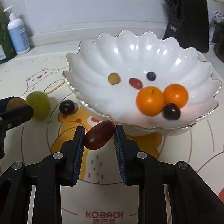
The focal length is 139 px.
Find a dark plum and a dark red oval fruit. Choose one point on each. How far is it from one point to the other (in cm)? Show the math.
Dark plum: pixel (67, 106), depth ≈ 22.2 cm
Dark red oval fruit: pixel (100, 135), depth ≈ 11.1 cm
Gap across the image ≈ 5.4 cm
Depth gap = 22.2 - 11.1 = 11.1 cm
Total distance = √(gap across the image² + depth gap²) = √(5.4² + 11.1²) = 12.3 cm
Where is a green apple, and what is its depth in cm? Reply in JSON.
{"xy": [39, 103], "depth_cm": 20.8}
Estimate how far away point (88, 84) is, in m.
0.257
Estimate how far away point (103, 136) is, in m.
0.111
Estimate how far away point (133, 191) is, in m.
0.138
